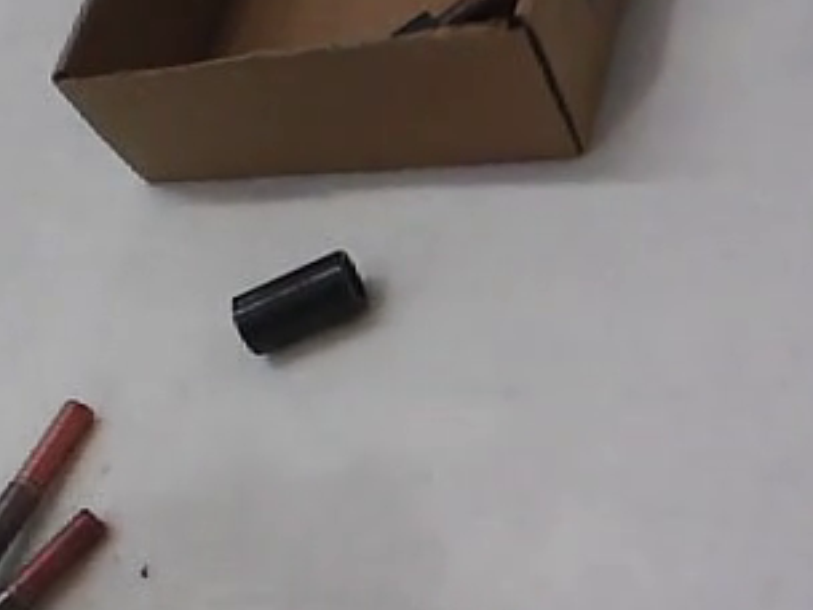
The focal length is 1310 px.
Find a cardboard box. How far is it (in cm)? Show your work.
Location: (314, 103)
Endpoints: (78, 16), (624, 16)
Size in the image = 624 − 78 = 546 px
True size ≈ 15.2 cm
Distance = focal length × true size ÷ size in the image = 1310 × 15.2 ÷ 546 = 36.5 cm
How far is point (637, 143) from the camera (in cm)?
33.7
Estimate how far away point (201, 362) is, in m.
0.359
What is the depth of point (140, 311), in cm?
37.8
